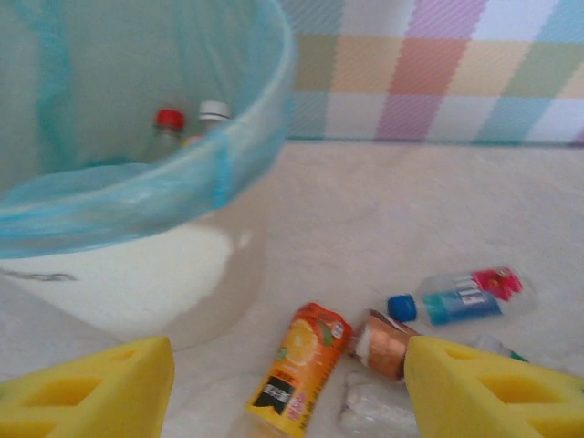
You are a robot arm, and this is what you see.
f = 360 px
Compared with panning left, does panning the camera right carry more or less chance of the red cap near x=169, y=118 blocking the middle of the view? Less.
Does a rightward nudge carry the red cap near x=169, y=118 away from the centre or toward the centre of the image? Toward the centre.
